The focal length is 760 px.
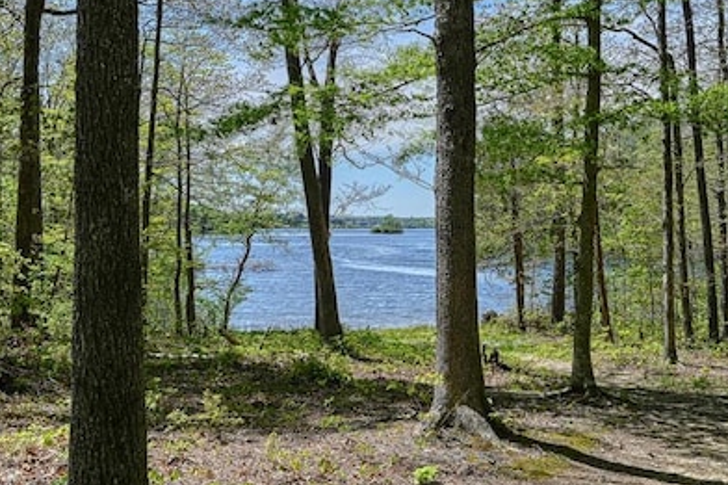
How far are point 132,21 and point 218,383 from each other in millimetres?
7087

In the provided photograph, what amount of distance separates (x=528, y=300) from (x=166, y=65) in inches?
588

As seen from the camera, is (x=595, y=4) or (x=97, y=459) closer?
(x=97, y=459)

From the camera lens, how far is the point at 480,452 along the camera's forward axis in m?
6.73

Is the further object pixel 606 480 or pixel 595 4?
pixel 595 4

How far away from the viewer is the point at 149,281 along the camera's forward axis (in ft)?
58.9

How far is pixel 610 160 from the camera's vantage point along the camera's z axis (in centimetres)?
1630

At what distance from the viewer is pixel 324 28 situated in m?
8.05

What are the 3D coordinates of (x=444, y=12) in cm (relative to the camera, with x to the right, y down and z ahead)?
(73, -209, 693)

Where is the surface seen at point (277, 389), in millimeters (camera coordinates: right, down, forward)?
(-1118, 1888, 9764)

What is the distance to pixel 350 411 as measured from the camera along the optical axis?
8.47 m

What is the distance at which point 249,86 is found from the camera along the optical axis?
19.3 m

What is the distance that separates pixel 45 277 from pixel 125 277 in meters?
9.28

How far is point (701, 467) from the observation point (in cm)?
701

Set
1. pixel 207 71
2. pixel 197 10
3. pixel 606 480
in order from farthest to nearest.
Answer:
pixel 207 71 → pixel 197 10 → pixel 606 480

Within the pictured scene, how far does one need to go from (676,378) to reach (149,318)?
12565mm

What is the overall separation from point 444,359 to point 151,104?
12.8m

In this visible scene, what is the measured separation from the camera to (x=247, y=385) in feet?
32.5

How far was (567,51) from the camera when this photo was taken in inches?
331

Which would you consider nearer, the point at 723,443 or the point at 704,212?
the point at 723,443

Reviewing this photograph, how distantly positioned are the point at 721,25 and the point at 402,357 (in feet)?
33.7

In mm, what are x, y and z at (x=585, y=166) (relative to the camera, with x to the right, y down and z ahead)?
(2618, -902, 9106)

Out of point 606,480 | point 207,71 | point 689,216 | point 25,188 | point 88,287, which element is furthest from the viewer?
point 689,216
